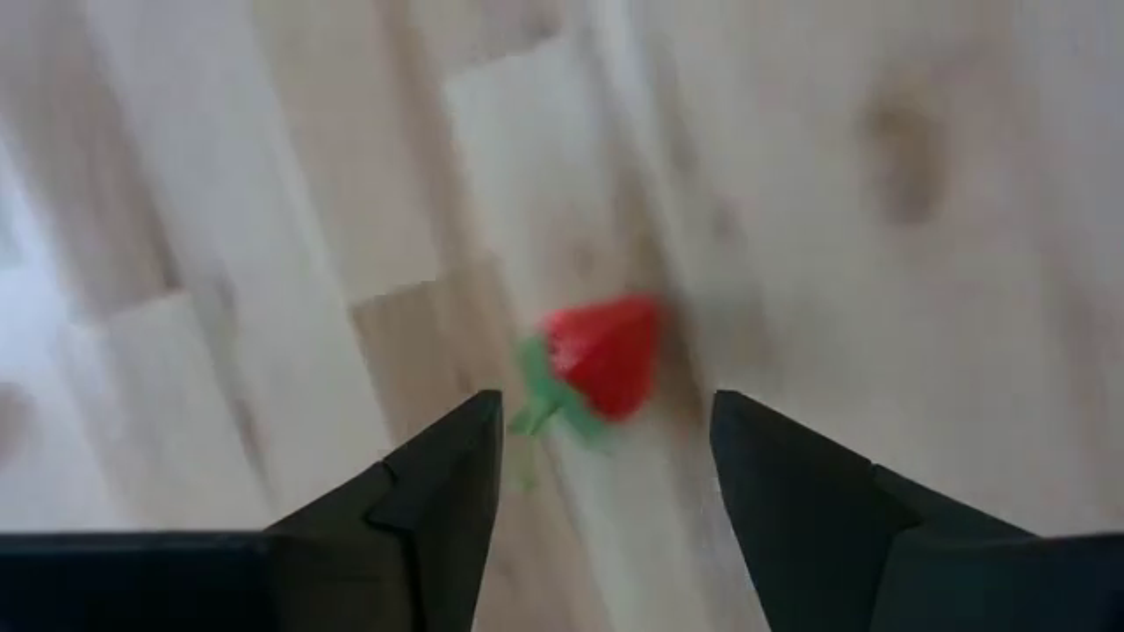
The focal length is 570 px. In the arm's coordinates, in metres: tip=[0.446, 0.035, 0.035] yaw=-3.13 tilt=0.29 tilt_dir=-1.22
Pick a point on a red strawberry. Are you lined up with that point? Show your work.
Red strawberry: pixel (601, 357)
Going straight down, the gripper lands at: (620, 385)
Error right in the image ≈ -0.004 m
Error up in the image ≈ 0.007 m
Image right, in the arm's axes = (cos(yaw), sin(yaw)) = (cos(-3.13), sin(-3.13)) = (-1.000, -0.012)
Image up, in the arm's axes = (-sin(yaw), cos(yaw)) = (0.012, -1.000)
Move = error right × image right + error up × image up = -0.004 × (-1.000, -0.012) + 0.007 × (0.012, -1.000) = (0.004, -0.007) m
New position = tip + move = (0.446, 0.035) + (0.004, -0.007) = (0.450, 0.028) m
Length of the move = √(0.004² + (-0.007)²) = 0.008 m
Lined up (within 0.02 m)? 0.008 < 0.02, so yes
